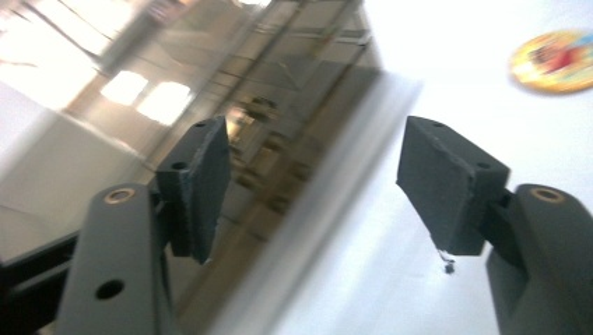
What distance separates point 343,150 from the camera?
(A) 20.9 centimetres
(B) 10.1 centimetres
(C) 4.9 centimetres
Answer:
(A) 20.9 centimetres
Tell me the distance between the camera and point 235,214.
(A) 25.3 centimetres
(B) 11.0 centimetres
(C) 16.7 centimetres
Answer:
(C) 16.7 centimetres
In this image, which is closer: point 284,124 or point 120,215?
(A) point 120,215
(B) point 284,124
Answer:
(A) point 120,215
Which of point 382,208 and point 469,24 is at the front, depth-wise?
(A) point 469,24
(B) point 382,208
Answer:
(B) point 382,208
